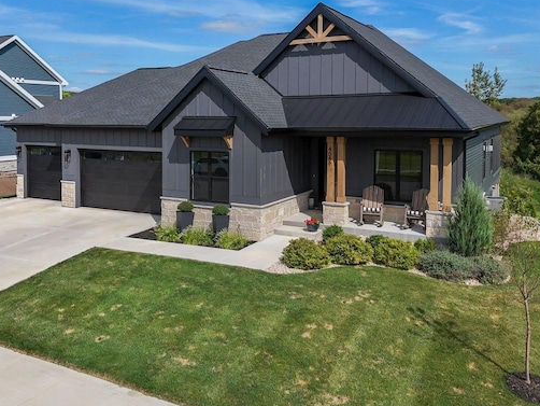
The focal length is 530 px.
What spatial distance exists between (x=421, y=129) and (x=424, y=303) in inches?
211

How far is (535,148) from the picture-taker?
3270 cm

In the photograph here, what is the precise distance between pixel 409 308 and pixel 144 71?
20.4 metres

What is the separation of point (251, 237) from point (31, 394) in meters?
8.66

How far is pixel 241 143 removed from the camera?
15.6m

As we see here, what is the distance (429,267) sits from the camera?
42.2 feet

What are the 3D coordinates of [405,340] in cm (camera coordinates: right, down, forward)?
(233, 238, 946)

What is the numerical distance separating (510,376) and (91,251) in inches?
409

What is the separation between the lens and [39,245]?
1517cm

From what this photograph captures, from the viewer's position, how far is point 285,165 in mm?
17013

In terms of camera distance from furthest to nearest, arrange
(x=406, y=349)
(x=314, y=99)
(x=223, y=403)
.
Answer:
1. (x=314, y=99)
2. (x=406, y=349)
3. (x=223, y=403)

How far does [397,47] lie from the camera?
71.5ft

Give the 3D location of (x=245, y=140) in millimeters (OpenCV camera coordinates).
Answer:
(-711, -1827, 15571)

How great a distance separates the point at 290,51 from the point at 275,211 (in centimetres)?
538

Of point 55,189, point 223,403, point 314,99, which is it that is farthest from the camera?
point 55,189

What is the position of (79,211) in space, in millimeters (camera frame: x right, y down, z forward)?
(-7314, 330, 20112)

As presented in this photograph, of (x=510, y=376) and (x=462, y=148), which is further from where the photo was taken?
(x=462, y=148)

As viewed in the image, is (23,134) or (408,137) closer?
(408,137)

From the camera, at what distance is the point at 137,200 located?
20024 mm

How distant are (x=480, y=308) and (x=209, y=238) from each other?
7.65 meters

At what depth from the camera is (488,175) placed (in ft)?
72.0

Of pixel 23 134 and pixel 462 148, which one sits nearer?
pixel 462 148

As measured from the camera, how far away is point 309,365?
8.63 metres
